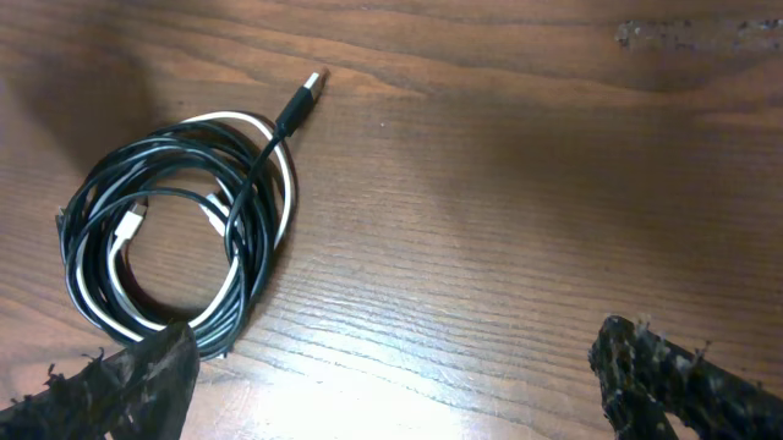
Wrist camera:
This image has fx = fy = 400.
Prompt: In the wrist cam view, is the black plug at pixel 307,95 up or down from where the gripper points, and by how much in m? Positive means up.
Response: 0.040

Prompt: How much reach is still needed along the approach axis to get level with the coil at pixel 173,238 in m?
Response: 0.154

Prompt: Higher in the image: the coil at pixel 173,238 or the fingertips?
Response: the coil at pixel 173,238

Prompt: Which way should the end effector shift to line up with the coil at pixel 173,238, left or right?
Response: left

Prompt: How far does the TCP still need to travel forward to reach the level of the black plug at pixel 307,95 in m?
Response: 0.172

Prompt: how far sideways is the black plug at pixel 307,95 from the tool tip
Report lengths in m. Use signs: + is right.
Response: -0.049

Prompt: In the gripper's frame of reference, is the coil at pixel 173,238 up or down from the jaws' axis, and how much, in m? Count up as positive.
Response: -0.047

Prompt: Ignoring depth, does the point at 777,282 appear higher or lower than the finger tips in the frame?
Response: higher

